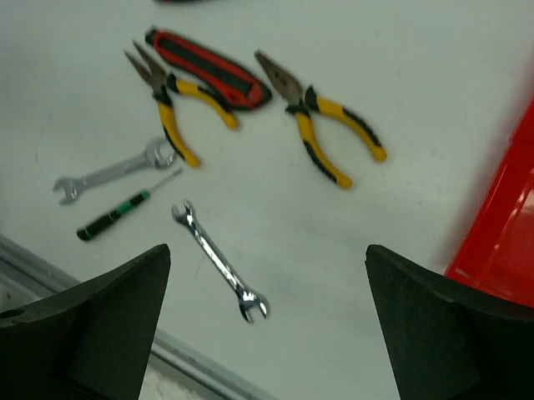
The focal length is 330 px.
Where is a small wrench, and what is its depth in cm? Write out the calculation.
Pixel: (220, 267)
Endpoints: (183, 207), (254, 308)
Apparent size = sqrt((254 - 183)^2 + (308 - 207)^2) = 123 px
Real size ≈ 12.8 cm
Distance from the camera = focal length * real size / apparent size = 330 * 12.8 / 123 = 34.3 cm
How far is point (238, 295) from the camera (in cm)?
32.9
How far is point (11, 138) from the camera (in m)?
0.421
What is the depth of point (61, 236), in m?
0.396
